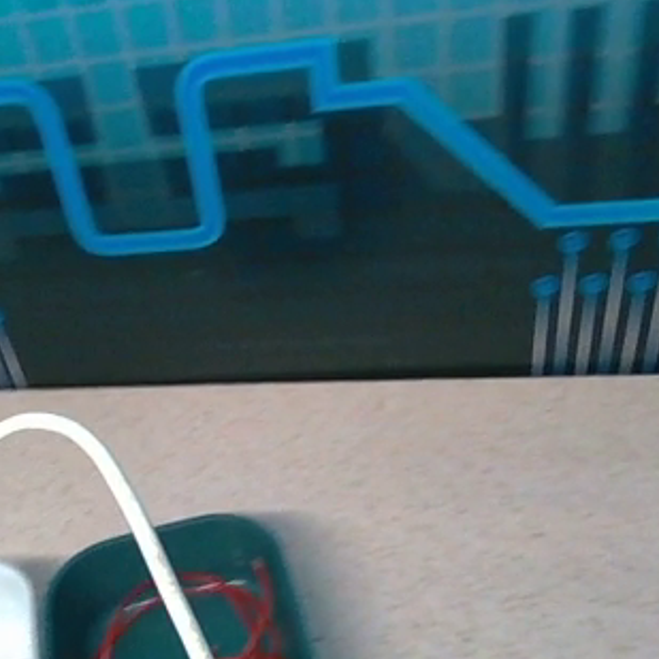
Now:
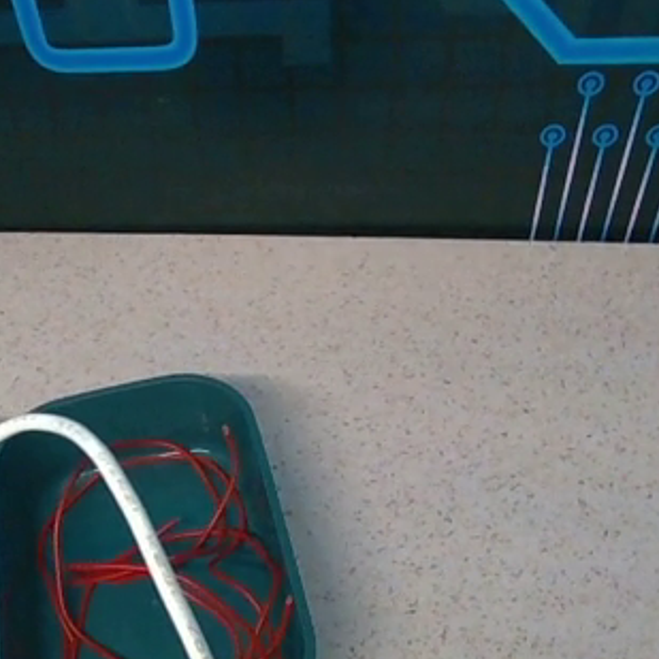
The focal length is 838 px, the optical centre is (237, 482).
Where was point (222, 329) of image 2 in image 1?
[254, 470]
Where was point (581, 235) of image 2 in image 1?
[581, 370]
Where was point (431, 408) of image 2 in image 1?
[449, 536]
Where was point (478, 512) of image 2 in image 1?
[497, 633]
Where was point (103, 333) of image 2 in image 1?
[146, 478]
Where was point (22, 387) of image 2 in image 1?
[73, 528]
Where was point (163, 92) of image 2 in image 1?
[195, 266]
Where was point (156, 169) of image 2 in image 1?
[191, 330]
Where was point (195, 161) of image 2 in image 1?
[225, 322]
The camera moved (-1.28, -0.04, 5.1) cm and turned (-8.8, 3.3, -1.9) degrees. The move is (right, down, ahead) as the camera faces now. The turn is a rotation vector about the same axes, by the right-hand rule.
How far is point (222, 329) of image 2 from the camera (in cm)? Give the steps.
Same point in image 1: (254, 470)
Lens distortion: small
Corrected for the turn = (254, 470) rotated by (8.8, -3.3, 1.9) degrees = (208, 340)
Disparity in x = 208 - 222 = -14 px
Pixels from centre = 208 - 237 = -29 px
Depth = (focal length * move right - pixels from centre * move ahead) / disparity = (838 * (-1.28) - (-29) * 5.1) / (-14) = (-1072.64 - (-147.9)) / (-14) = -924.74 / (-14) = 66.1 cm
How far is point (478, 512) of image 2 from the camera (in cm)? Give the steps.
Same point in image 1: (497, 633)
Lens distortion: small
Corrected for the turn = (497, 633) rotated by (8.8, -3.3, 1.9) degrees = (438, 509)
Disparity in x = 438 - 478 = -40 px
Pixels from centre = 438 - 237 = 201 px
Depth = (focal length * move right - pixels from centre * move ahead) / disparity = (838 * (-1.28) - 201 * 5.1) / (-40) = (-1072.64 - 1025.1) / (-40) = -2097.74 / (-40) = 52.4 cm
